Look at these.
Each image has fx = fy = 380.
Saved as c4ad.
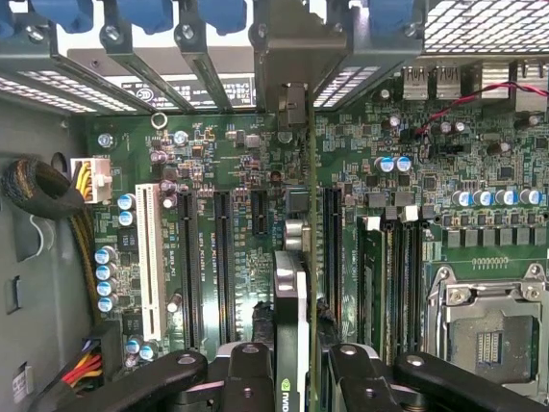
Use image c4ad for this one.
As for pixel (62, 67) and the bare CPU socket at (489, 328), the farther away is the bare CPU socket at (489, 328).
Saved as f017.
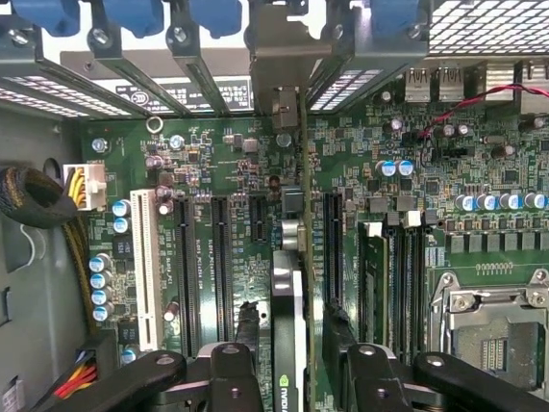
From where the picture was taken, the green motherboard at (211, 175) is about 20.8 centimetres away.
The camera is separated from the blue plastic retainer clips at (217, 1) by 8.6 centimetres.
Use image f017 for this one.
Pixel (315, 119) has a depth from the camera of 20.7 centimetres.
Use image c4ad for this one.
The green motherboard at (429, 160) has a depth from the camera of 21.7 centimetres.
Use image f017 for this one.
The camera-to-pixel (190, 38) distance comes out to 9.7 centimetres.
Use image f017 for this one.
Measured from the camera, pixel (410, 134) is 20.4 centimetres away.
